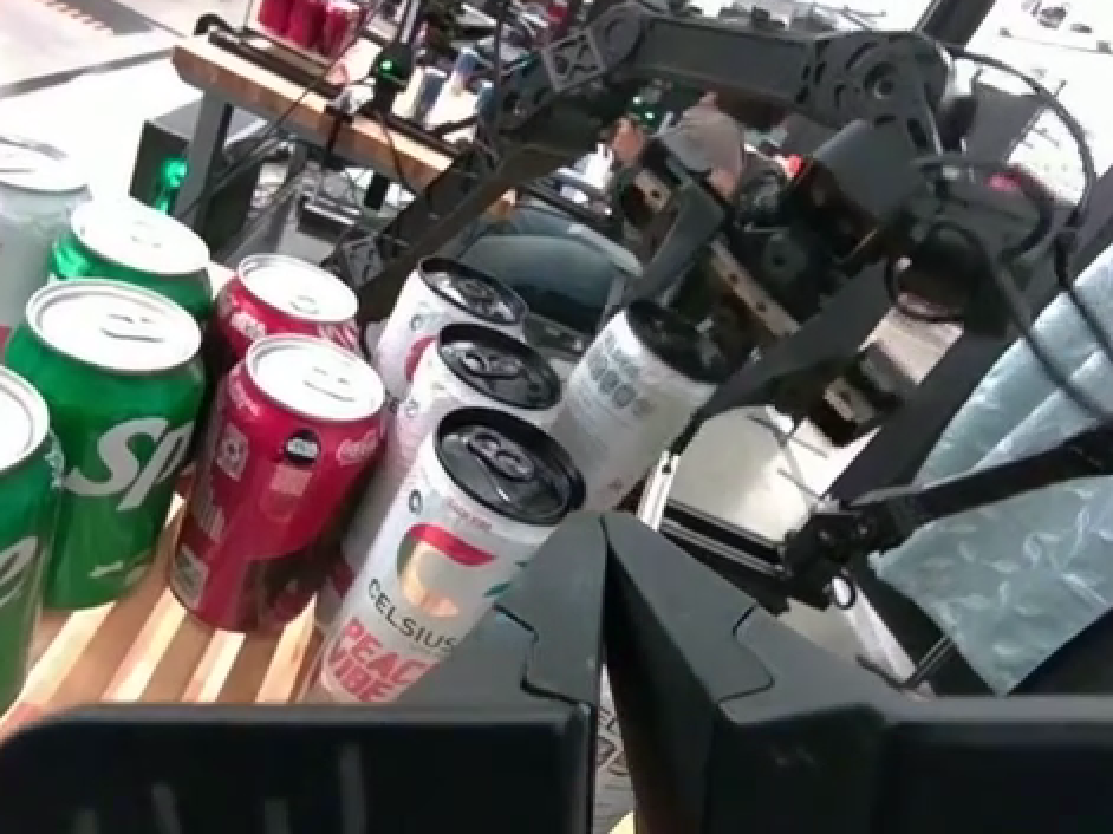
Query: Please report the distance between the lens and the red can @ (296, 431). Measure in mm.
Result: 279 mm
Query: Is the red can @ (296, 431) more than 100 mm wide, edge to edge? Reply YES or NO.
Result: NO
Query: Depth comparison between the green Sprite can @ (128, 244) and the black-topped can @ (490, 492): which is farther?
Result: the green Sprite can
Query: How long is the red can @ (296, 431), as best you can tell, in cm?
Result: 12.9 cm
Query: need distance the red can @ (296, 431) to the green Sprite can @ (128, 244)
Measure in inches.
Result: 4.5 in
